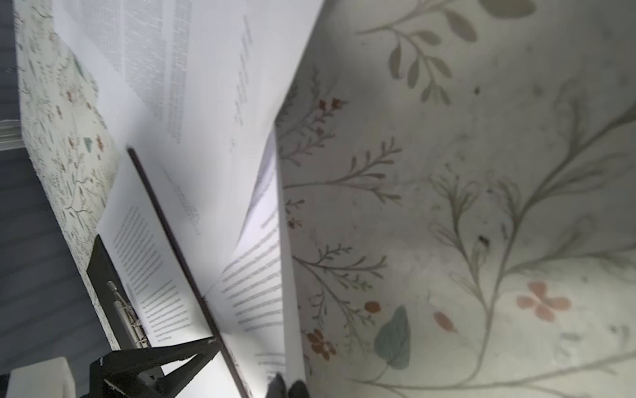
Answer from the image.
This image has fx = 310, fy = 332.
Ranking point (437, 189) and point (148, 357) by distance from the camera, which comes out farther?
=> point (148, 357)
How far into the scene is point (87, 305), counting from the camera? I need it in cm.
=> 70.0 cm
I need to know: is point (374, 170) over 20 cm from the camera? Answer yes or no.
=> no
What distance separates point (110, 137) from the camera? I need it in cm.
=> 29.8 cm
